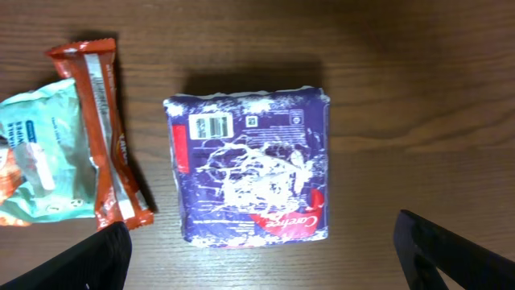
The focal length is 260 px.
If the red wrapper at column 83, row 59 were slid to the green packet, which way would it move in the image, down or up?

down

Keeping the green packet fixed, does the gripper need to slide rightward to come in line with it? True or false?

false

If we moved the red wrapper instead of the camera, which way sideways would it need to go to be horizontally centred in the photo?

right

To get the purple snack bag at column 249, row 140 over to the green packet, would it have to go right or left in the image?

left

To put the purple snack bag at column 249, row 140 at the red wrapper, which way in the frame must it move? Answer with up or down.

up

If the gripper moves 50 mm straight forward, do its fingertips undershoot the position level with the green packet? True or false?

true

